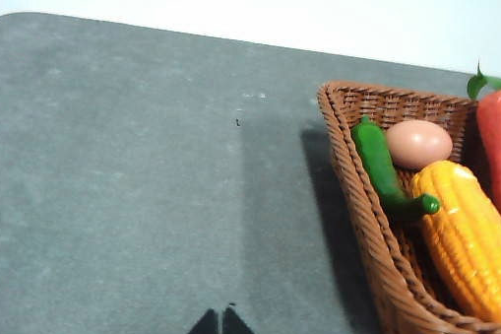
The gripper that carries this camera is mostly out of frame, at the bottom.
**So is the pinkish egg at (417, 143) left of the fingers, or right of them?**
Right

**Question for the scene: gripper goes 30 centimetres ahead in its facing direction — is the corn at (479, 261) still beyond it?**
No

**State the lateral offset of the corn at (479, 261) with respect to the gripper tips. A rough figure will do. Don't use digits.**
Right: fifteen centimetres

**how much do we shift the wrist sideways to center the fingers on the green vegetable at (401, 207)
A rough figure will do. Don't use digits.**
Right: twelve centimetres

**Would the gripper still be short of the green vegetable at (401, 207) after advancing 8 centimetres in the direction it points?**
Yes

